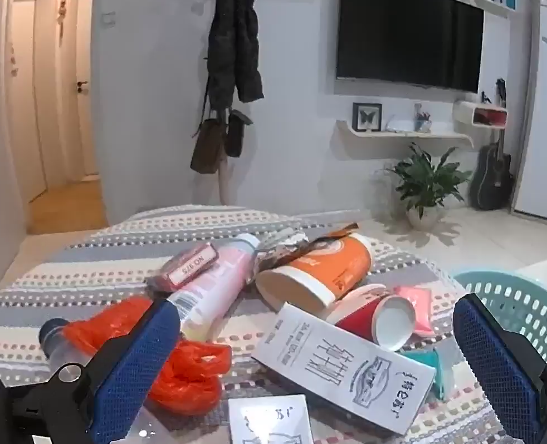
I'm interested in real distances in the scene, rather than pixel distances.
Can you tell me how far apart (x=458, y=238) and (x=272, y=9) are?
5.689ft

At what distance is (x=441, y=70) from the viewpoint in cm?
181.4

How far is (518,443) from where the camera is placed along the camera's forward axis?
0.186 m

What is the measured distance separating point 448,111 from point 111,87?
2.087m

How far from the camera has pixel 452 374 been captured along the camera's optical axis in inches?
10.42

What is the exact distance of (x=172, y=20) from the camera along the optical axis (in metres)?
1.497

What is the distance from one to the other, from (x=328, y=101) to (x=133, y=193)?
122.8 centimetres

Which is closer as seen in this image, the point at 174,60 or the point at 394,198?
the point at 174,60

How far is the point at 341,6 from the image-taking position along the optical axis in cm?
155.9

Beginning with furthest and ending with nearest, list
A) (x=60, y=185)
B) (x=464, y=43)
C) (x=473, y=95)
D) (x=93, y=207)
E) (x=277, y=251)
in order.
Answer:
(x=60, y=185)
(x=93, y=207)
(x=473, y=95)
(x=464, y=43)
(x=277, y=251)

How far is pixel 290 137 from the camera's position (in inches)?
74.25

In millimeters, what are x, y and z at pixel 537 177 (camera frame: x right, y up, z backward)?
(1942, 315, -1974)

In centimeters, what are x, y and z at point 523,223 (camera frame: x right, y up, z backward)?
(183.5, -3.7, -204.7)

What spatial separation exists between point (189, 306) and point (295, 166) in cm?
174.2

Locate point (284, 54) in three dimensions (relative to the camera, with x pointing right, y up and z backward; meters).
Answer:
(0.039, 0.893, -1.679)

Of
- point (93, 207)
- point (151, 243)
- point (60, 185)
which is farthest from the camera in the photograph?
point (60, 185)

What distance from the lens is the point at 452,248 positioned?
181.4 centimetres

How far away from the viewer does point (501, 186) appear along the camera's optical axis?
2.214 meters

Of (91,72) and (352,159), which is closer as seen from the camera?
(91,72)

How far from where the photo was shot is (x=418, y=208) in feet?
6.376

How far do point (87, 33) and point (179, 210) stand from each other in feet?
10.618

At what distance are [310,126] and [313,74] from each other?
0.963ft

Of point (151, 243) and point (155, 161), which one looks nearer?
point (151, 243)
